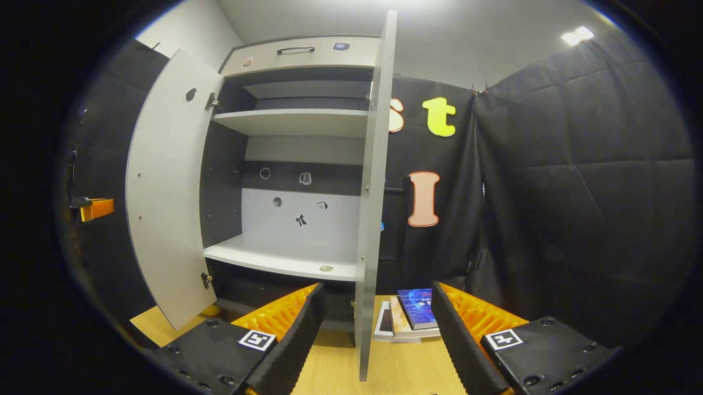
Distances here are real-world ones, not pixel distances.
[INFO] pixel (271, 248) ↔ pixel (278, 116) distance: 16.9 inches
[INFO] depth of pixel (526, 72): 23.1 inches
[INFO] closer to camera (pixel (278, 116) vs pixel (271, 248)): pixel (278, 116)
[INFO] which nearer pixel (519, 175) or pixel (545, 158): pixel (545, 158)
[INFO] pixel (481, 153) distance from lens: 36.3 inches
